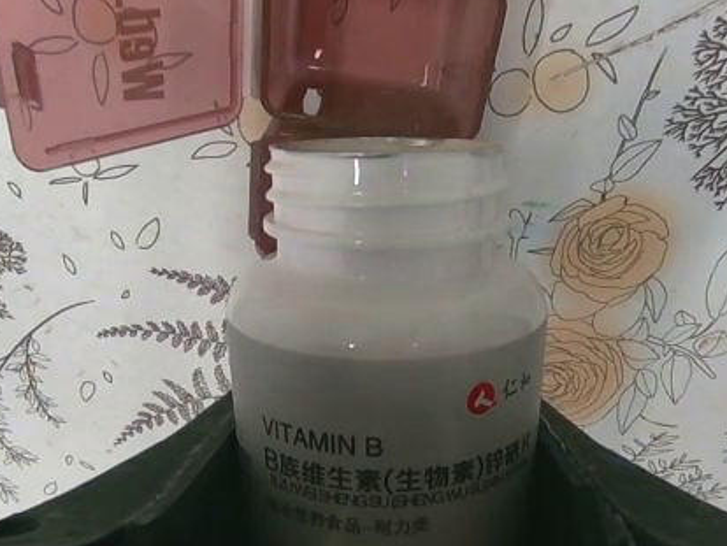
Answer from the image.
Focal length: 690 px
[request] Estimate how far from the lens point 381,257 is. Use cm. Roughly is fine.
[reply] 9 cm
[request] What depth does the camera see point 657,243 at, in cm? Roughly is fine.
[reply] 15 cm
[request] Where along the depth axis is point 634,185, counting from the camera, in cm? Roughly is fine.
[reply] 15 cm
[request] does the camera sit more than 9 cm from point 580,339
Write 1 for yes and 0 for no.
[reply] 1
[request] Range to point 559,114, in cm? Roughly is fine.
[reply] 14 cm
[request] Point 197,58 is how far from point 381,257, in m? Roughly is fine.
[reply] 0.05 m
